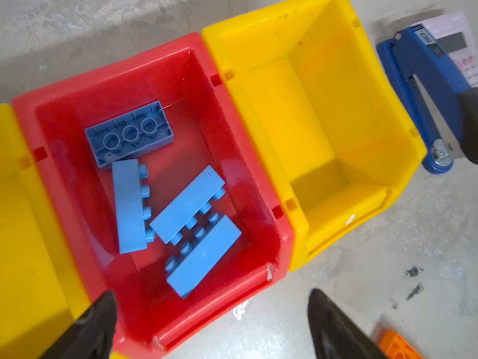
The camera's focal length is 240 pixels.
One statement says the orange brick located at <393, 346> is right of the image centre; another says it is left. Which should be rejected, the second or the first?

the second

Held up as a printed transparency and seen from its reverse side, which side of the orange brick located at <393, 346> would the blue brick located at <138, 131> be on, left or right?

right

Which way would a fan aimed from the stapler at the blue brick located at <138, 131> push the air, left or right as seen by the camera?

left

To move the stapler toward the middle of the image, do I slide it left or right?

left

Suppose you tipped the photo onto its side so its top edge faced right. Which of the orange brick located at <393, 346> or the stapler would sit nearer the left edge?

the orange brick

